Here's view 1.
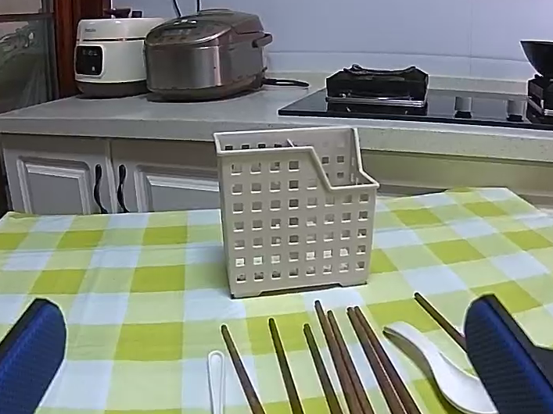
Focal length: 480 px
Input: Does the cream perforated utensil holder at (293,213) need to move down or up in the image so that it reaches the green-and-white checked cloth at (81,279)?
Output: down
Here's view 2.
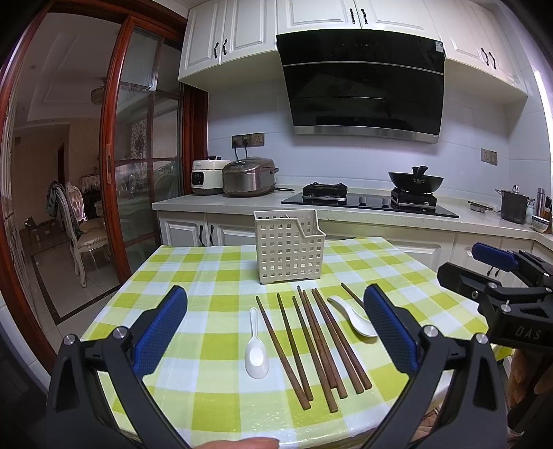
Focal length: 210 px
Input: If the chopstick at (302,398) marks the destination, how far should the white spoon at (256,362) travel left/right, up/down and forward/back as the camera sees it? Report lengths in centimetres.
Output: right: 5.7, then down: 2.7, then back: 4.5
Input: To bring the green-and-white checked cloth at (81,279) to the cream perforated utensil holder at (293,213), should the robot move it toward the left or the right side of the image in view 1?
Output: right
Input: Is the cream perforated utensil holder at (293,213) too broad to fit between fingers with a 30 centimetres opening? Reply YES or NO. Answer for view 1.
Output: NO.
